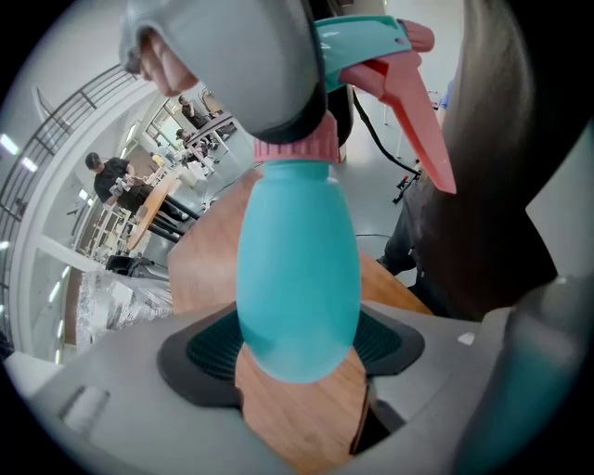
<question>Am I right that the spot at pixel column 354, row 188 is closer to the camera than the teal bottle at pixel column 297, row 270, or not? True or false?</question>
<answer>false</answer>
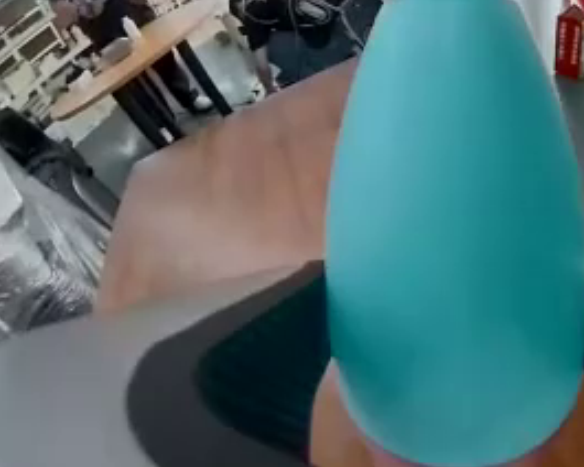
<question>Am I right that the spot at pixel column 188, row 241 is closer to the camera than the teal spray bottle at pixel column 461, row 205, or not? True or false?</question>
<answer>false</answer>
